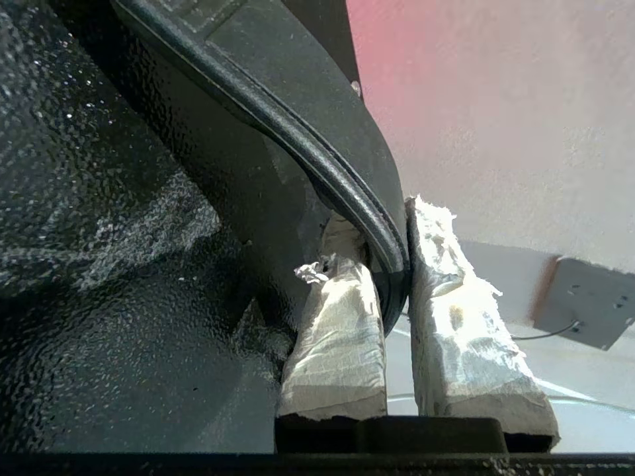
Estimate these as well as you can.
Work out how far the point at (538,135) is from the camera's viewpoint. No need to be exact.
12 inches.
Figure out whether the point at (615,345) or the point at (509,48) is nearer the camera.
The point at (509,48).
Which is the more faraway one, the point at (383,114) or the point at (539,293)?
The point at (539,293).
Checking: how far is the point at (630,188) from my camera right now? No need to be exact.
12 inches.
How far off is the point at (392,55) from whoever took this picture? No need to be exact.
12 inches.
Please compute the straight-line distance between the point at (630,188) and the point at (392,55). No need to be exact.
8 inches.
